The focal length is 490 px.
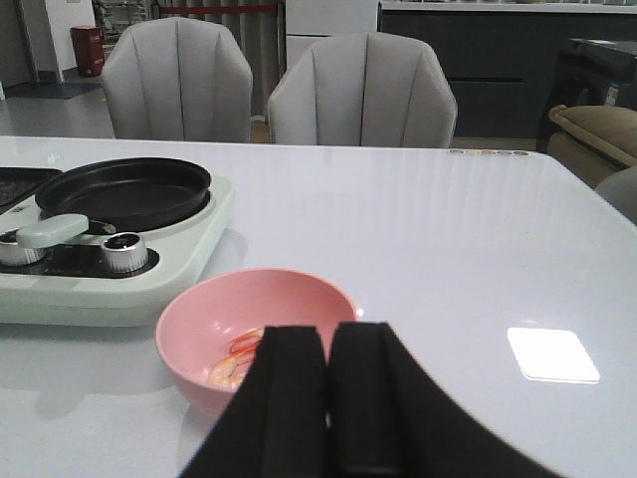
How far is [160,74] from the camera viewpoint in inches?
67.29

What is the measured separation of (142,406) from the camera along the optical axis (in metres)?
0.34

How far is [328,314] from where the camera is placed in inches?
14.42

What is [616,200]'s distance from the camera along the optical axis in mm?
677

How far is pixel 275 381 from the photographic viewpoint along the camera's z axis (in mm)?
89

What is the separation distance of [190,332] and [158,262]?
76mm

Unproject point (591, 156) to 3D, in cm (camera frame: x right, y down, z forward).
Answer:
(77.6, -19.8, 139.1)

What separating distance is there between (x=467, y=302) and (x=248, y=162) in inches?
18.49

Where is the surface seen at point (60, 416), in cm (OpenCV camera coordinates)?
(-17.1, 12.7, 33.1)

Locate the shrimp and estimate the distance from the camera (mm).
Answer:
[239, 357], 362 mm

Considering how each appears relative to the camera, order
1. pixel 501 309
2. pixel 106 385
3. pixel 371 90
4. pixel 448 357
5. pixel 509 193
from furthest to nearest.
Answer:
pixel 371 90
pixel 509 193
pixel 501 309
pixel 448 357
pixel 106 385

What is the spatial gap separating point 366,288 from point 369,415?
39.4cm

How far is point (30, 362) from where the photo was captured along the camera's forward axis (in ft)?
1.23

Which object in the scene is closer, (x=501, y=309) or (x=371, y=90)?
(x=501, y=309)

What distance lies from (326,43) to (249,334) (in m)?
1.10

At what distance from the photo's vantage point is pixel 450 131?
1.20 m

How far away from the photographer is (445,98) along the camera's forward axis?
1194 mm

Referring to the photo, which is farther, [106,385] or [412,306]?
[412,306]
